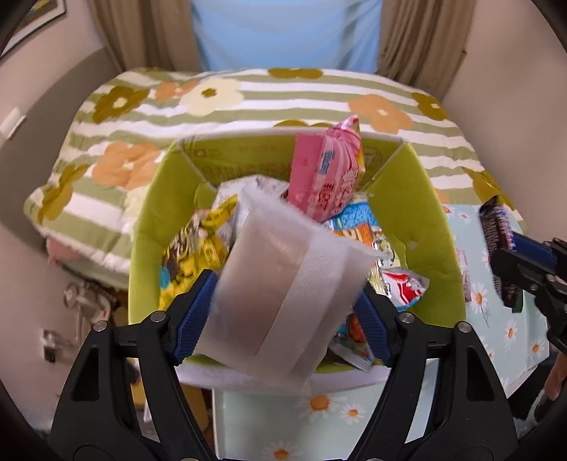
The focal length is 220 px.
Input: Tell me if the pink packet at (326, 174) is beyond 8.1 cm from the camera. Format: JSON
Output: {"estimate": true}
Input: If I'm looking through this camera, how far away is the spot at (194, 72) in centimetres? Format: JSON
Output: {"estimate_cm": 99.8}
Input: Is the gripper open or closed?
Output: Partly open, around a packet
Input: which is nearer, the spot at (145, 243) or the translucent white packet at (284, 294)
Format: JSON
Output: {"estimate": "translucent white packet at (284, 294)"}
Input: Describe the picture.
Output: A black gripper holds a blurry, whitish packet over a green container of colorful snack packets, with a bed covered in a floral striped sheet behind it.
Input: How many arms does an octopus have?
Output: Eight
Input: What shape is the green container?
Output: Roughly rectangular
